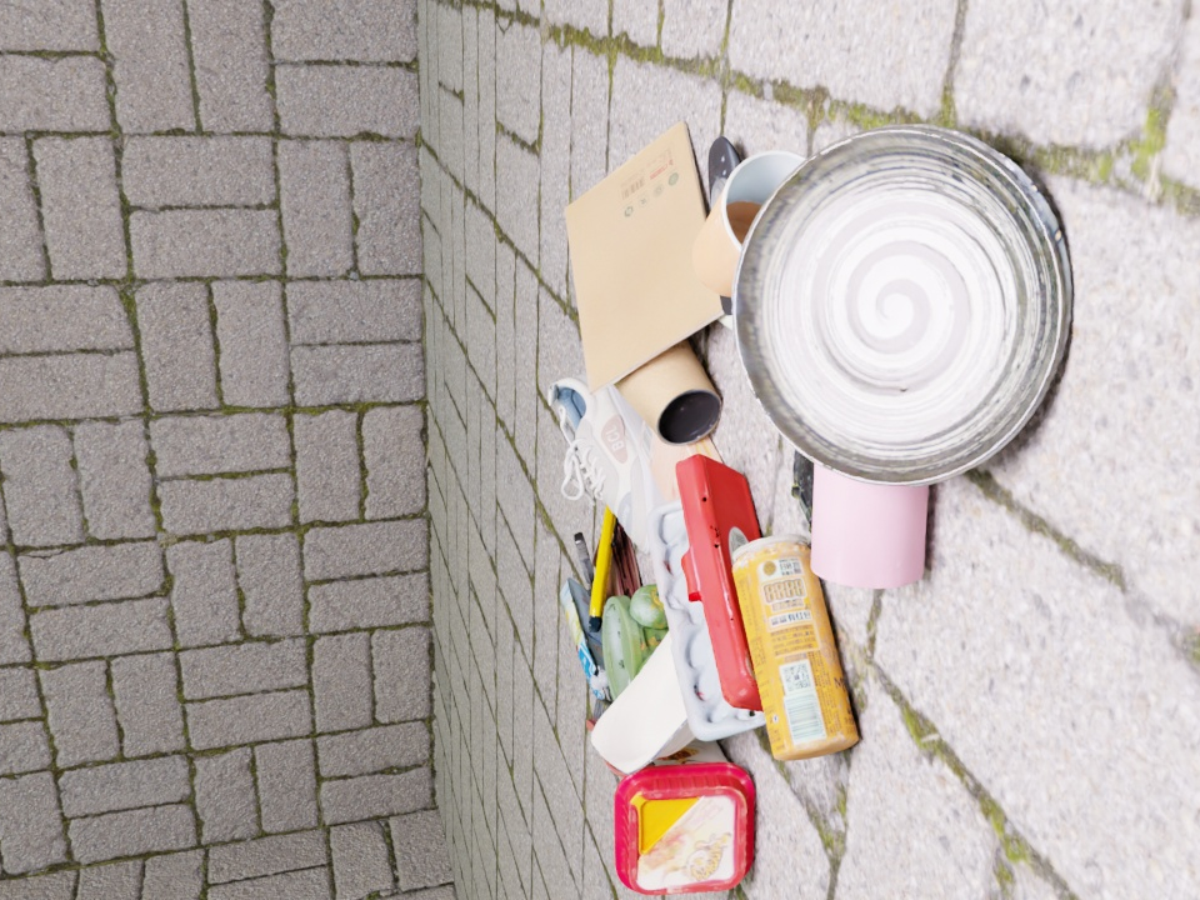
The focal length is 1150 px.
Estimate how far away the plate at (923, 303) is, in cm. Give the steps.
Edges: (907, 124), (907, 484)
True size across the view ≈ 18.1 cm
Size in the image = 484 - 124 = 360 px
Depth = focal length × true size / size in the image = 1150 × 18.1 / 360 = 57.8 cm
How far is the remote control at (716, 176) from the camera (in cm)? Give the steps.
Edges: (736, 146), (723, 308)
True size across the view ≈ 12.4 cm
Size in the image = √((736 - 723)² + (308 - 146)²) = 163 px
Depth = focal length × true size / size in the image = 1150 × 12.4 / 163 = 87.5 cm
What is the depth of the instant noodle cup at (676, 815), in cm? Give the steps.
Edges: (613, 824), (755, 824)
True size across the view ≈ 12.2 cm
Size in the image = 755 - 613 = 142 px
Depth = focal length × true size / size in the image = 1150 × 12.2 / 142 = 98.8 cm
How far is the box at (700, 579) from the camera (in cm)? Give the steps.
Edges: (704, 455), (710, 739)
True size across the view ≈ 21.8 cm
Size in the image = √((710 - 704)² + (739 - 455)²) = 284 px
Depth = focal length × true size / size in the image = 1150 × 21.8 / 284 = 88.3 cm
